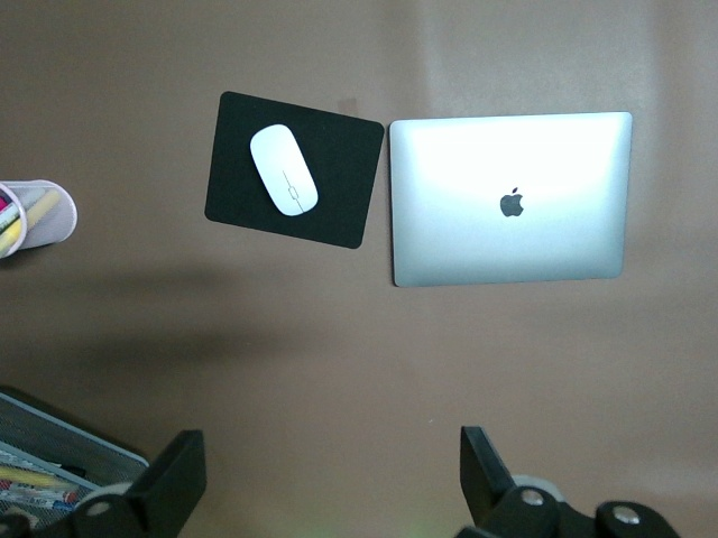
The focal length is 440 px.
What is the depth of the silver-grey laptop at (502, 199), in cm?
56.4
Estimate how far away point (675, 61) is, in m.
0.526
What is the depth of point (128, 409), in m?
0.614
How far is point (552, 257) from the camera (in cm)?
56.6
